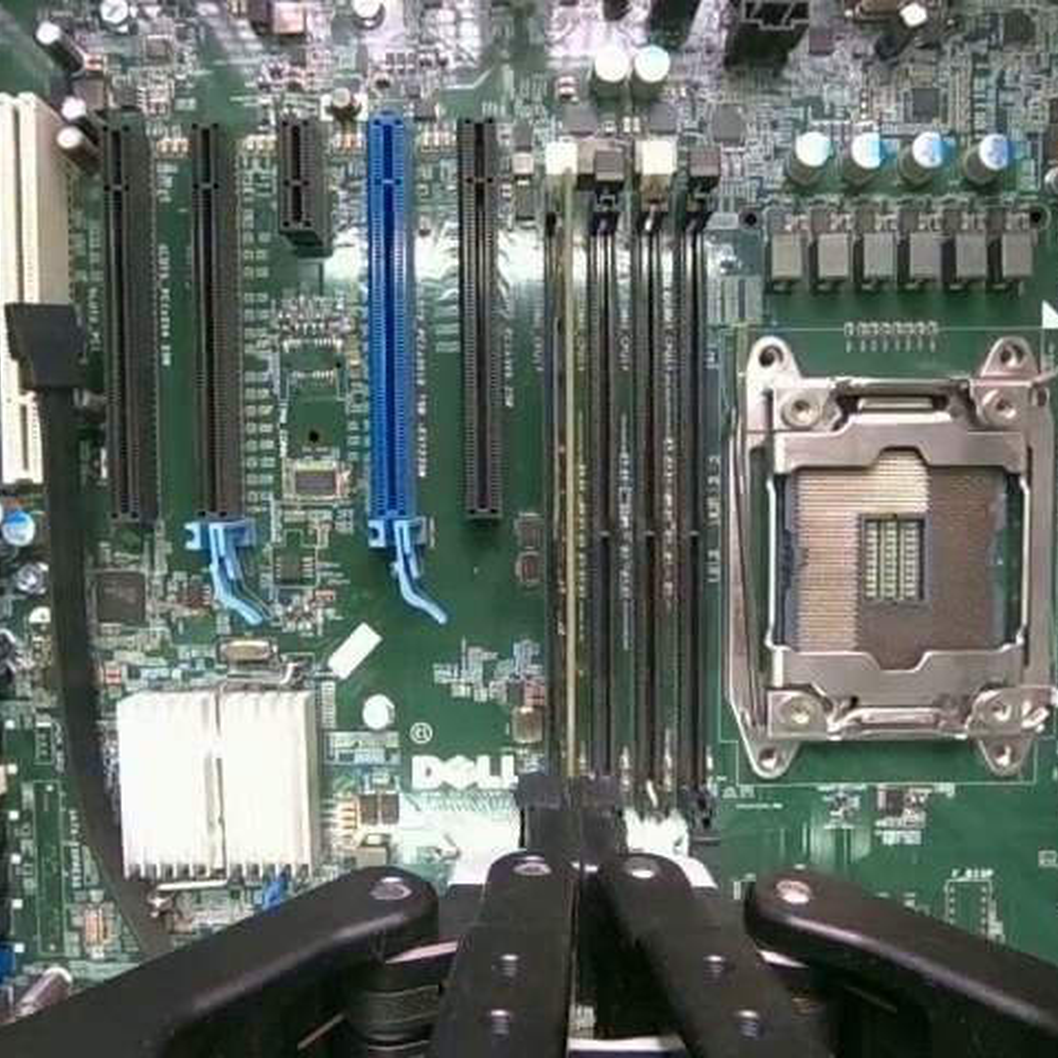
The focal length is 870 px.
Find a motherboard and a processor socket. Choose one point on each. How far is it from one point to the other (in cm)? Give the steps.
Motherboard: at (569, 402), depth: about 20.0 cm
Processor socket: at (889, 505), depth: about 20.1 cm
Difference across the image: about 7.8 cm
Depth difference = 20.1 - 20.0 = 0.1 cm
Straight-line distance = sqrt(difference across the image^2 + depth difference^2) = sqrt(7.8^2 + 0.1^2) = 7.8 cm
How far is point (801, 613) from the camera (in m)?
0.202
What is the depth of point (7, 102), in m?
0.188
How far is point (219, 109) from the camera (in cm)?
20.3
